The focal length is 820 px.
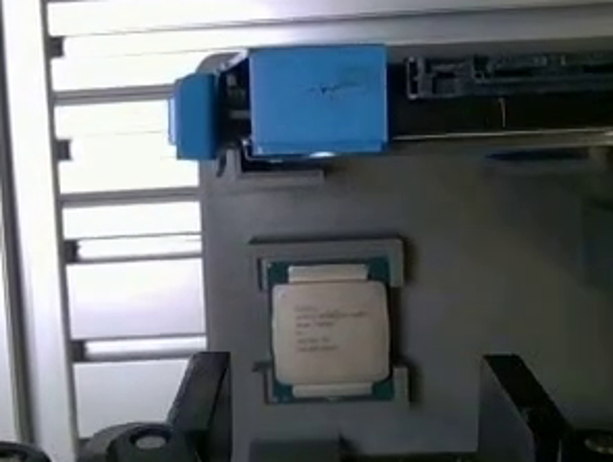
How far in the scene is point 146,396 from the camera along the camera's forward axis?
326 millimetres

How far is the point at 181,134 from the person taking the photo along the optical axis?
148mm

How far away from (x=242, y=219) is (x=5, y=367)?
0.362 ft

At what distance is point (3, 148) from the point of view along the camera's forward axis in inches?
12.42

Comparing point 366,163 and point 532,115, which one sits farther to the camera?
point 366,163

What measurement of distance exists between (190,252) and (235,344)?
39 mm

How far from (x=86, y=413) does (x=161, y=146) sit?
0.357 feet

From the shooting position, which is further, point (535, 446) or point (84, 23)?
point (84, 23)

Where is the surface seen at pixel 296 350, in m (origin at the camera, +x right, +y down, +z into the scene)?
(-0.004, 0.043, 0.303)

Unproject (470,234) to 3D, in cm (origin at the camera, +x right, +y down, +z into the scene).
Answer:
(6.2, 0.1, 31.1)

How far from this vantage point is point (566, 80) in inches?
6.16

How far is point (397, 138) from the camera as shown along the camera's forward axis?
0.158 metres

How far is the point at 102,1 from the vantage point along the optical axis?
1.003 ft

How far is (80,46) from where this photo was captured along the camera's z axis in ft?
1.017

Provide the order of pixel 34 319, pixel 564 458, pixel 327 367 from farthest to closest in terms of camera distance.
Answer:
pixel 34 319
pixel 327 367
pixel 564 458

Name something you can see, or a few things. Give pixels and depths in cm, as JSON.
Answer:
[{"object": "cpu", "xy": [331, 327], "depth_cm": 30.1}, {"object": "fixture", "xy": [501, 259], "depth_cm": 31.2}, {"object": "hard drive", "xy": [478, 98], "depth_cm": 15.7}]

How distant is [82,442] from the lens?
1.087ft

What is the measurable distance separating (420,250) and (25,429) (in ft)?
0.560
